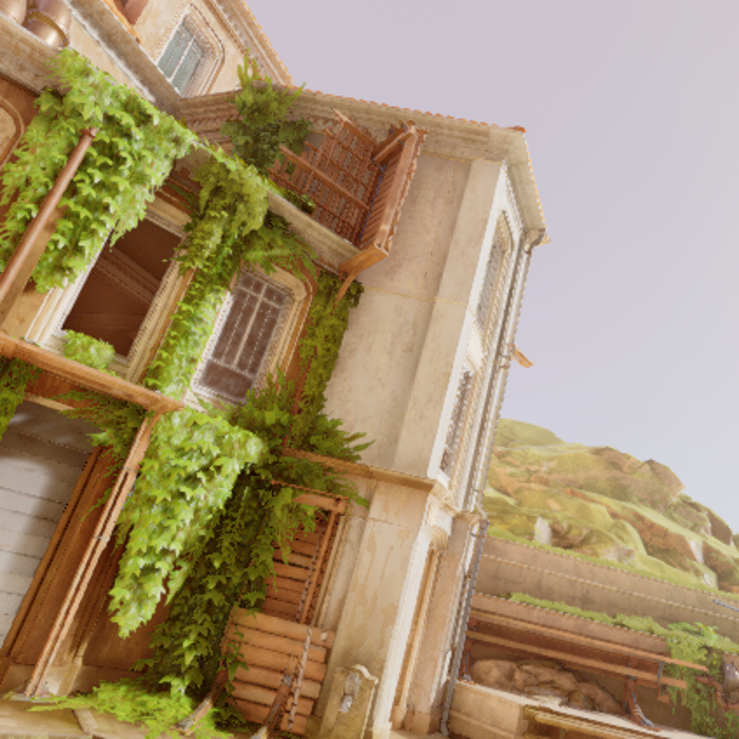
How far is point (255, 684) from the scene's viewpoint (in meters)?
9.62

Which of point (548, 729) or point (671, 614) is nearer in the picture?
point (548, 729)

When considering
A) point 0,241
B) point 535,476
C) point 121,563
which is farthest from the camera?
point 535,476

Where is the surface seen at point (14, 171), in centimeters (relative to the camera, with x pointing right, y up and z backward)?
(-510, 286, -914)

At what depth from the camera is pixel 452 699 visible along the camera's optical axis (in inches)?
438

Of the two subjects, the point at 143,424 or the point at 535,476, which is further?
the point at 535,476

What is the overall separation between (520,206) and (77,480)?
11.7 metres

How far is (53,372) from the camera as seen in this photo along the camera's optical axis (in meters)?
9.05

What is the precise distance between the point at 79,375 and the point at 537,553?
11764mm

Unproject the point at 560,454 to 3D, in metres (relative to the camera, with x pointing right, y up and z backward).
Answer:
(10.21, -4.50, -28.32)

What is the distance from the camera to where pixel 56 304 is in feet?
32.0

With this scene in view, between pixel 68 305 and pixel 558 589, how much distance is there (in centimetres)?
1307

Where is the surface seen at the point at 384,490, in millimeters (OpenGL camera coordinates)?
(322, -2247, -10228)

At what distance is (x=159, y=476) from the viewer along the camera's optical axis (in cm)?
953

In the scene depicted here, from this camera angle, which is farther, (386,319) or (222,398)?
(386,319)

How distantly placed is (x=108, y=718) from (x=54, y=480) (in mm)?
3563

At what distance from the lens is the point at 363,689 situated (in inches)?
343

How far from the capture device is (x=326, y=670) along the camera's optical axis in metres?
9.15

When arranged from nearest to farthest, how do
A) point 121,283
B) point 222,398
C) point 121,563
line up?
point 121,563
point 222,398
point 121,283

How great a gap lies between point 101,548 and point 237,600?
2.36 meters

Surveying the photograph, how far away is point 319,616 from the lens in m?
9.70

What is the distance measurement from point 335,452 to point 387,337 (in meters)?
2.66

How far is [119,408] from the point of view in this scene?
9.63 meters
